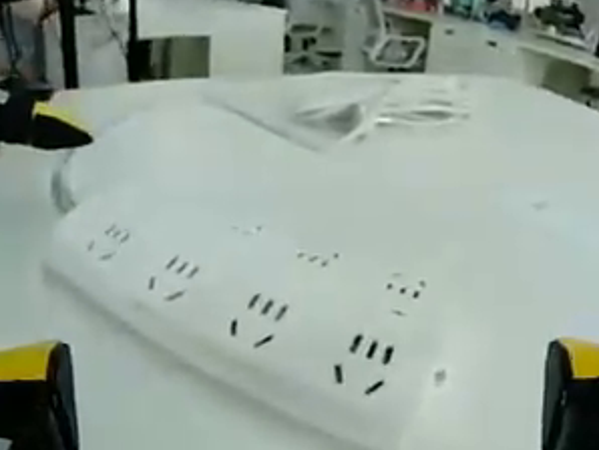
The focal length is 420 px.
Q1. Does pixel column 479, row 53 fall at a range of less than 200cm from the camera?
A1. No

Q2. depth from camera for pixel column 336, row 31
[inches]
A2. 159.0in from the camera.

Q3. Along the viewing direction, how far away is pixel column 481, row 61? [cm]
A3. It's about 255.5cm away.

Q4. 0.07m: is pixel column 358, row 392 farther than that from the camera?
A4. Yes

